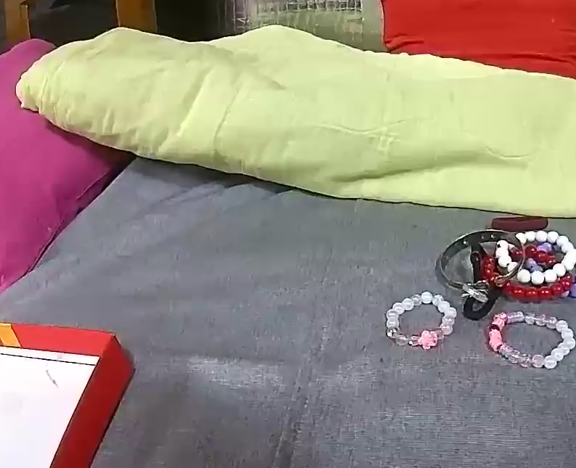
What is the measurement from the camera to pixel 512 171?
383 mm

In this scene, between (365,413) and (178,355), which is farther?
(178,355)

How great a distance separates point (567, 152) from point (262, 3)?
79.6 centimetres

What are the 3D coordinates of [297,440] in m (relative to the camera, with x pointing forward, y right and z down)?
(0.208, 0.002, 0.103)

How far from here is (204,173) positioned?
1.610 ft

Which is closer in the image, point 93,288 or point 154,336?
point 154,336

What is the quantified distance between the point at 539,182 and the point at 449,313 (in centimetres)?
20.1

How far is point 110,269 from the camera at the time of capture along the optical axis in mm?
379

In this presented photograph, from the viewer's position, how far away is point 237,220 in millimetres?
414

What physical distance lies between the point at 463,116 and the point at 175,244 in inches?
11.34

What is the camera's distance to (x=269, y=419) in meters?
0.222

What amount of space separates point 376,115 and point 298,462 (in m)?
0.307

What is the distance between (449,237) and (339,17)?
0.751 meters

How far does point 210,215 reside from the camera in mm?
427

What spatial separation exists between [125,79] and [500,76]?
1.306 feet

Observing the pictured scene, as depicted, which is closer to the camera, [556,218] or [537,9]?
[556,218]

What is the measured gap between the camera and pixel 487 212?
0.380 meters

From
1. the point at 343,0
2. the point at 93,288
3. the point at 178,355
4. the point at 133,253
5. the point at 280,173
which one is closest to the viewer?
the point at 178,355

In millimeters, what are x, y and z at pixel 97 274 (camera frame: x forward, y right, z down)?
(377, -173, 26)

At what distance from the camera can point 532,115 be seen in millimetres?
401

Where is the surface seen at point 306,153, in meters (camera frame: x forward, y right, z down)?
(0.409, 0.015, -0.074)

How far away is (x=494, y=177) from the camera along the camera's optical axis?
386mm

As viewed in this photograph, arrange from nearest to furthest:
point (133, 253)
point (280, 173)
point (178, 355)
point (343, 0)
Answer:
point (178, 355) < point (133, 253) < point (280, 173) < point (343, 0)
